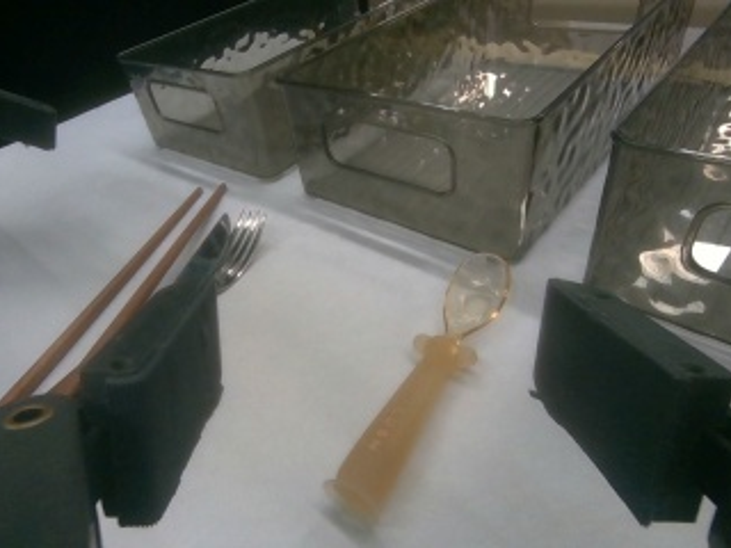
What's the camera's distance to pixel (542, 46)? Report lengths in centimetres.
43.5 centimetres
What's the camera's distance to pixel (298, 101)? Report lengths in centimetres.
27.5 centimetres
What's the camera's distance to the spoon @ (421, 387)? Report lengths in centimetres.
19.3 centimetres
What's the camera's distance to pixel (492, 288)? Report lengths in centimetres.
24.2 centimetres
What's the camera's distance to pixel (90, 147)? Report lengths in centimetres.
43.4 centimetres
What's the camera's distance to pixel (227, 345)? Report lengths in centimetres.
23.2 centimetres
